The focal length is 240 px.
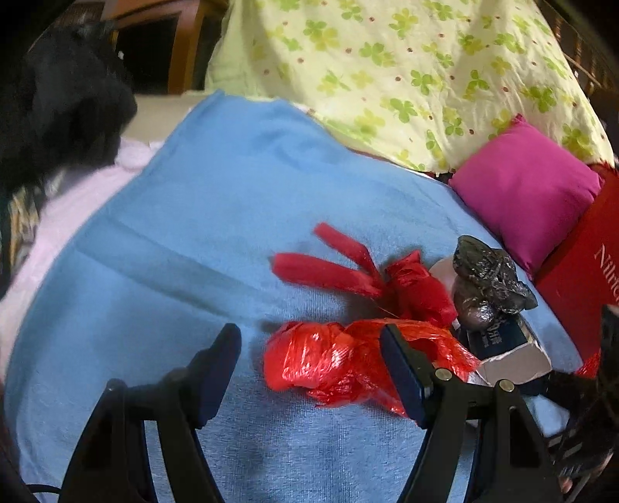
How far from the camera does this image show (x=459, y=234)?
342mm

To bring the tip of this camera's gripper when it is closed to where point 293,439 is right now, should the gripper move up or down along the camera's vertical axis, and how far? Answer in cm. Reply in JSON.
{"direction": "down", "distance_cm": 7.0}

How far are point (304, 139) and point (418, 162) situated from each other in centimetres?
43.4

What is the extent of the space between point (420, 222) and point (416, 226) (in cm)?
1.9

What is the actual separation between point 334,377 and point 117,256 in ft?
0.689

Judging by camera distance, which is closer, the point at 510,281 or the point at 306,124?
the point at 510,281

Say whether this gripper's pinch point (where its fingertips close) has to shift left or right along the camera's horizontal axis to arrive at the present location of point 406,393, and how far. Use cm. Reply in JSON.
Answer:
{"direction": "right", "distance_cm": 3.8}

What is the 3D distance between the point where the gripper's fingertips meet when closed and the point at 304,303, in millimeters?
60

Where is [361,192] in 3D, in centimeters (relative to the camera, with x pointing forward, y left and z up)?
(36.1, -8.4, 11.8)

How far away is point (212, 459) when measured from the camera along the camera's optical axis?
9.4 cm

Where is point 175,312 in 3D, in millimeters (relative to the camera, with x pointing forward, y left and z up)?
(153, 99, -34)

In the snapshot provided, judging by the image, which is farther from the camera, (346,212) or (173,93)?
(173,93)

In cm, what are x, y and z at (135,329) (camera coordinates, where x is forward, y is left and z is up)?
(13.4, 12.5, -4.6)

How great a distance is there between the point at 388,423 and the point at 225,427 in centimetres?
10.9

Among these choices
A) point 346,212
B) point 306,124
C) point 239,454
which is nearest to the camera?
point 239,454

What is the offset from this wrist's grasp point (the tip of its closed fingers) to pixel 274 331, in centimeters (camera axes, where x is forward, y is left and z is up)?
(3.6, 2.5, -1.3)

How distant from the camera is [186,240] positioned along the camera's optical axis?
20.5cm

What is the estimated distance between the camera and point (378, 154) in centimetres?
57.8

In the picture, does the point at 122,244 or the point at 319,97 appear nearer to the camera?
the point at 122,244

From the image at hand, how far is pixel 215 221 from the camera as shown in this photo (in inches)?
9.21

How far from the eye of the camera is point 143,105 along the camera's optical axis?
0.383 m

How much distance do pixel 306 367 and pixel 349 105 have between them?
712 millimetres

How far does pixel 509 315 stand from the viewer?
0.143m

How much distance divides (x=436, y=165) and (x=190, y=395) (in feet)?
2.829

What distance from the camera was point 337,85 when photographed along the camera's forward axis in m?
0.560

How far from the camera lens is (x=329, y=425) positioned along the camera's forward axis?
12.7cm

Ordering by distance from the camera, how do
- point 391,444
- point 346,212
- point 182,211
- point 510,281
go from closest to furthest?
1. point 391,444
2. point 510,281
3. point 182,211
4. point 346,212
